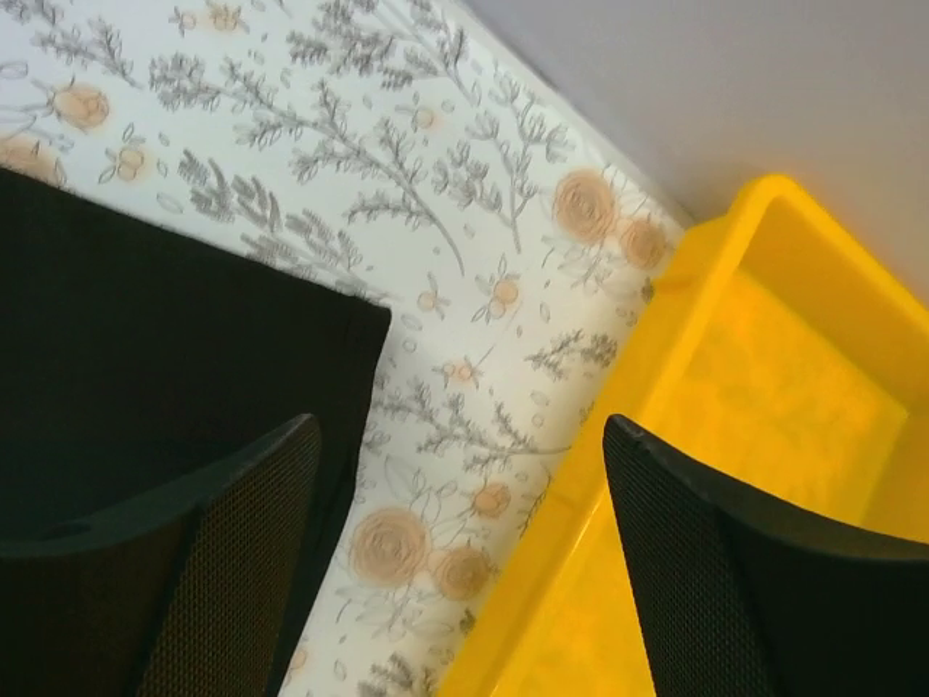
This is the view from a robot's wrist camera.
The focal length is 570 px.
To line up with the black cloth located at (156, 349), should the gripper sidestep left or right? Left
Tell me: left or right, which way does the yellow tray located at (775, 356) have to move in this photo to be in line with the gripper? Left
